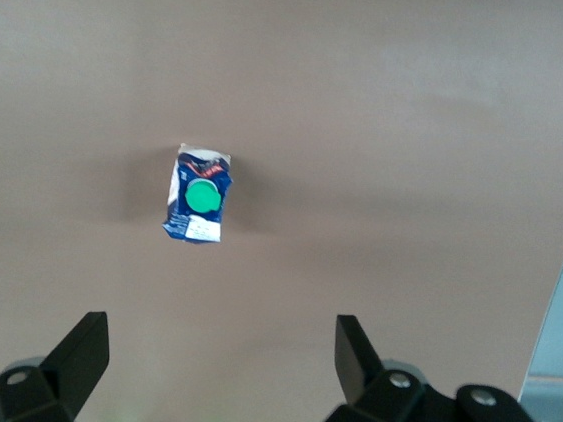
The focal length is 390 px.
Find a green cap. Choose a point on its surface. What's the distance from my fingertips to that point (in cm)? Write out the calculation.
Where the fingertips would meet: at (226, 324), depth ≈ 16.4 cm
Green cap: at (203, 197), depth ≈ 39.3 cm
Ahead = object depth − fingertip depth = 39.3 − 16.4 = 22.9 cm
Right of the fingertips ≈ -3.8 cm
Down from the fingertips ≈ -4.6 cm
Total distance = √(ahead² + right² + down²) = √(22.9² + (-3.8)² + (-4.6)²) = 23.7 cm
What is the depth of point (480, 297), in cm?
67.3
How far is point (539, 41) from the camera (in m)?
0.584
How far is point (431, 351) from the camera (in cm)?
68.8
